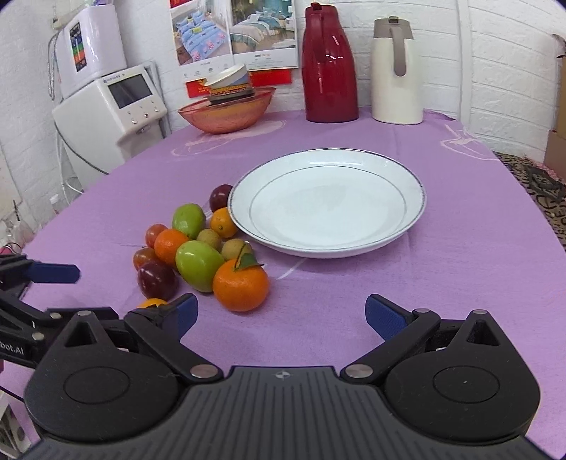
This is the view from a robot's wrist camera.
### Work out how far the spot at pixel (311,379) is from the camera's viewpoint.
The camera is separated from the spot at pixel (311,379) by 5.3 centimetres.

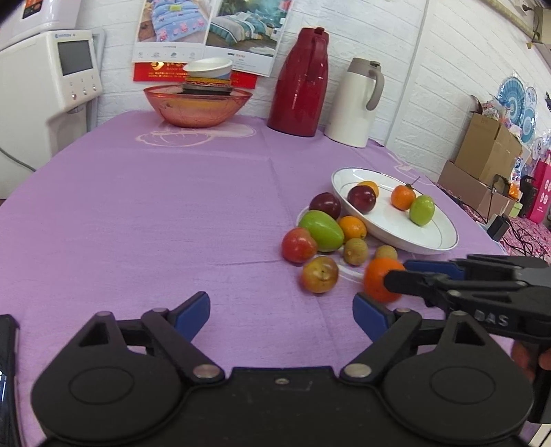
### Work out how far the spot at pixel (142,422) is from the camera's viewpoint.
The camera is separated from the spot at pixel (142,422) by 3.6 centimetres.

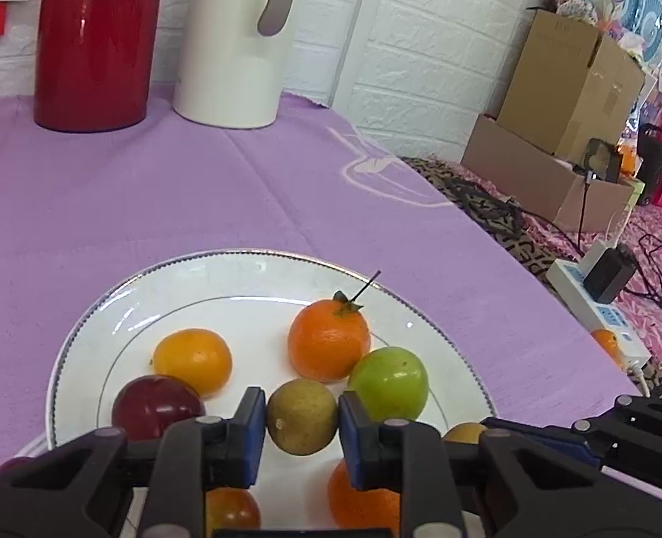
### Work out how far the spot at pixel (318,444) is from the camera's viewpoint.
The camera is separated from the spot at pixel (318,444) by 13.6 centimetres.

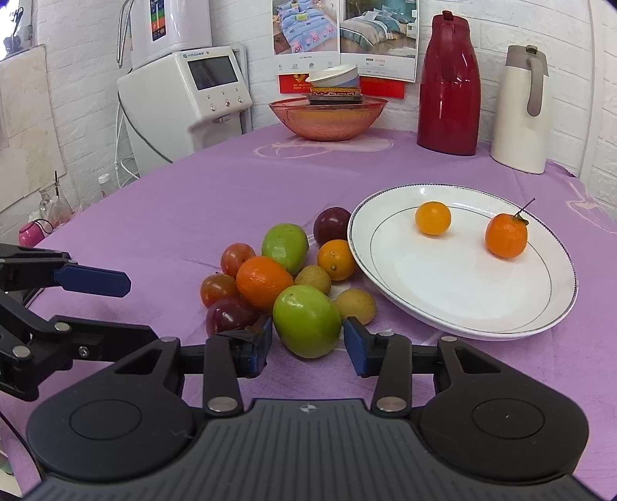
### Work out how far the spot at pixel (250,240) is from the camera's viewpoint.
The camera is separated from the spot at pixel (250,240) by 27.5 centimetres.

